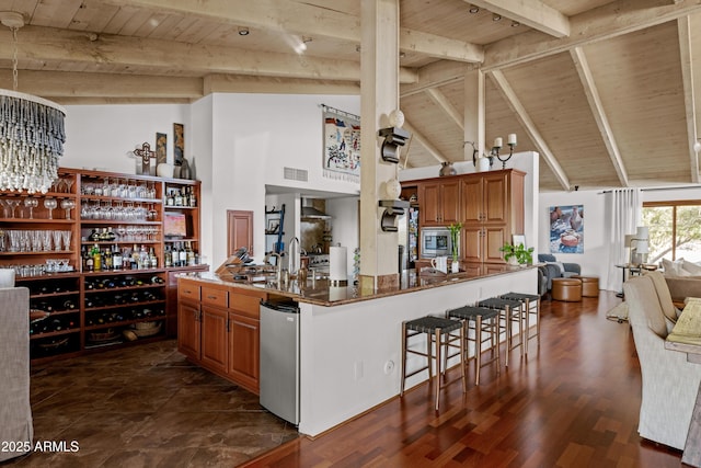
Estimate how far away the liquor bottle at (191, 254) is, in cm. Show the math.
Endpoints: (189, 240), (191, 266)
Physical size ≈ 36.3 cm
Size in the image = √((191 - 189)² + (266 - 240)²) = 26 px
Focal length ≈ 400 px
Depth = focal length · physical size / size in the image = 400 · 36.3 / 26 = 558.5 cm
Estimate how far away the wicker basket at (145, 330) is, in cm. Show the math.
Endpoints: (132, 330), (161, 328)
Physical size ≈ 36.6 cm
Size in the image = √((161 - 132)² + (330 - 328)²) = 29 px
Depth = focal length · physical size / size in the image = 400 · 36.6 / 29 = 504.8 cm
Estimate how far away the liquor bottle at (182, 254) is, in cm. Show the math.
Endpoints: (182, 242), (183, 266)
Physical size ≈ 32.7 cm
Size in the image = √((183 - 182)² + (266 - 242)²) = 24 px
Depth = focal length · physical size / size in the image = 400 · 32.7 / 24 = 545.0 cm
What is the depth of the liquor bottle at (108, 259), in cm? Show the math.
Endpoints: (107, 247), (108, 270)
Physical size ≈ 27.8 cm
Size in the image = √((108 - 107)² + (270 - 247)²) = 23 px
Depth = focal length · physical size / size in the image = 400 · 27.8 / 23 = 483.5 cm
